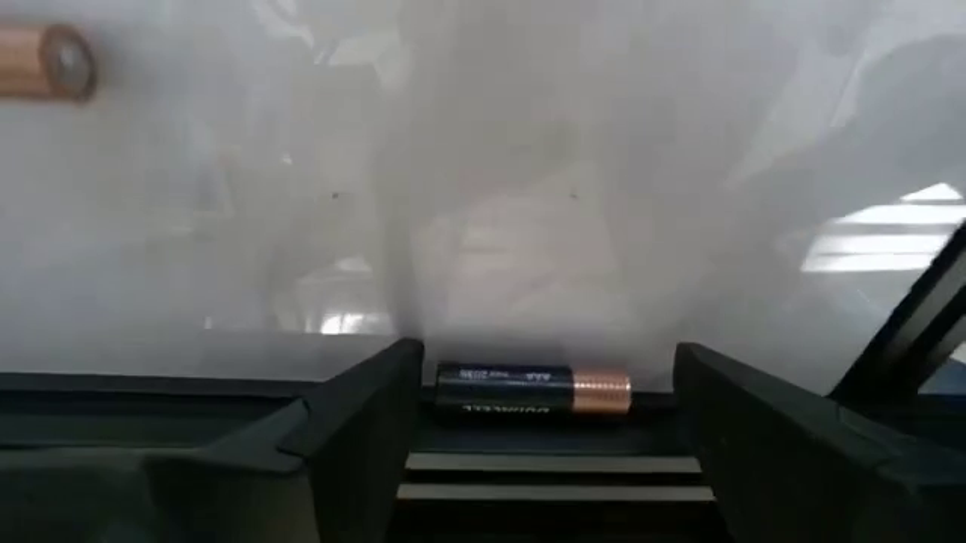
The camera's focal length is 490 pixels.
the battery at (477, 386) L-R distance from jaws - left: 0.012 metres
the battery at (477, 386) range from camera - 0.111 metres
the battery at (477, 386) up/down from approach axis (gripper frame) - down: 0.006 metres
